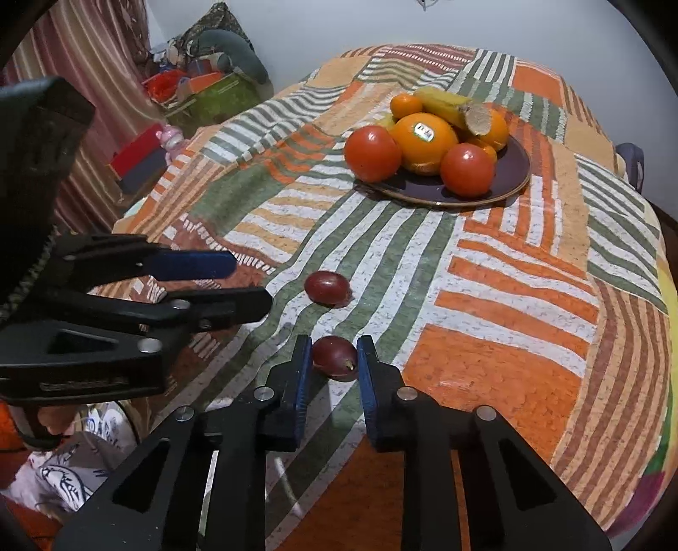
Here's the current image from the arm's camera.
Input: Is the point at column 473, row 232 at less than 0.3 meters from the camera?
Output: Yep
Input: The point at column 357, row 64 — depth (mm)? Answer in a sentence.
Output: The estimated depth of the point at column 357, row 64 from the camera is 414 millimeters.
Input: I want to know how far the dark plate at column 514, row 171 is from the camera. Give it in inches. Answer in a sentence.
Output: Along the camera's viewing axis, the dark plate at column 514, row 171 is 7.5 inches out.
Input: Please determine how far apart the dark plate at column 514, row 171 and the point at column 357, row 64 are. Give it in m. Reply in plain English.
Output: Straight-line distance, the dark plate at column 514, row 171 to the point at column 357, row 64: 0.436 meters.
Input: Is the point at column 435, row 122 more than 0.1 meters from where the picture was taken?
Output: Yep
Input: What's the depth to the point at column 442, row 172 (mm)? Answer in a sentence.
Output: The point at column 442, row 172 has a depth from the camera of 189 millimeters.
